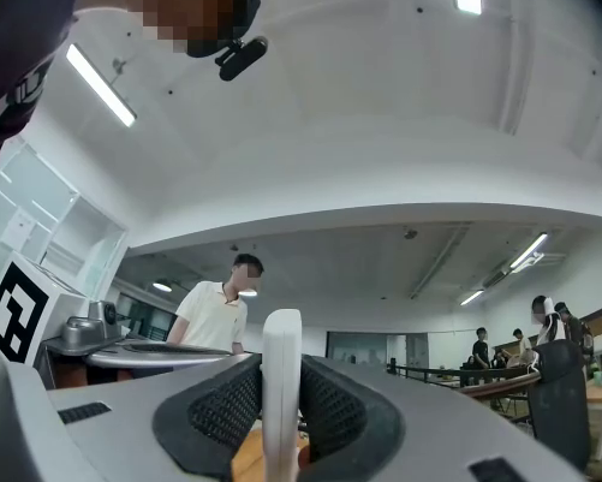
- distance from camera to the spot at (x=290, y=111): 213.4 centimeters.
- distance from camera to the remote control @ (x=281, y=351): 8.3 centimeters.
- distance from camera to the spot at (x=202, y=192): 220.4 centimeters.
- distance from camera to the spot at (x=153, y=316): 396.0 centimeters.
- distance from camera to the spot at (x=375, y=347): 402.6 centimeters.
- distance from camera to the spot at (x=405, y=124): 186.1 centimeters.
